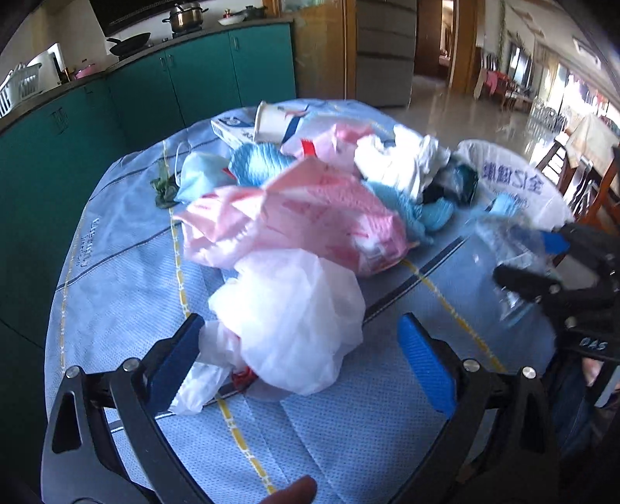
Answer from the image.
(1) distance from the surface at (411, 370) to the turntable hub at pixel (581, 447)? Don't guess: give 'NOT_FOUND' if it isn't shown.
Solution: NOT_FOUND
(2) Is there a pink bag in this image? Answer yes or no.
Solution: Yes.
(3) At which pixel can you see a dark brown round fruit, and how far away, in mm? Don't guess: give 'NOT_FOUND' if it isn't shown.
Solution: NOT_FOUND
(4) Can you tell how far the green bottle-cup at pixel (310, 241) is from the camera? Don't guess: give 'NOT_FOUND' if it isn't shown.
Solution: NOT_FOUND
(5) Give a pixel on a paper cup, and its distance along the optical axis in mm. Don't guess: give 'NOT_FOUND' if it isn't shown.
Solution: (271, 122), 277 millimeters
